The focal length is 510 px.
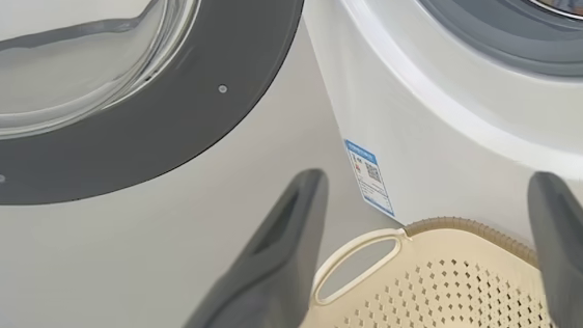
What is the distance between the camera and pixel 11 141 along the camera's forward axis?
49.5 centimetres

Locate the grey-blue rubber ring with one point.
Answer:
(497,31)

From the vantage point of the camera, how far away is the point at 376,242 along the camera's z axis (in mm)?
488

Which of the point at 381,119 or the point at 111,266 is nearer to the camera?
the point at 381,119

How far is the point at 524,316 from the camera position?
45.6 cm

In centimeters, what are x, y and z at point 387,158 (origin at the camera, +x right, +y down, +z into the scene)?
(11.2, -0.6, 60.0)

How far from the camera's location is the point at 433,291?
0.529 m

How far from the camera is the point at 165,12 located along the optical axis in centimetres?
45.6

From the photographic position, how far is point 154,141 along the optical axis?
1.712ft

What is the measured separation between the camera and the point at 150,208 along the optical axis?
943mm

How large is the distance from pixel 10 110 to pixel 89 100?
58 millimetres

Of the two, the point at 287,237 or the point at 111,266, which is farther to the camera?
the point at 111,266

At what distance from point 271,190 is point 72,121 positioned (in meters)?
0.419

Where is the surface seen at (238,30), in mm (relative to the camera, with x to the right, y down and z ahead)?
(-48, -122, 484)

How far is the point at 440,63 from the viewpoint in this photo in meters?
0.452

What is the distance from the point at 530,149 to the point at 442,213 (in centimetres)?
18.0

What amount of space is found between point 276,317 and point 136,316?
0.703 meters

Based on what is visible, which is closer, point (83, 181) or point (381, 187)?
point (83, 181)
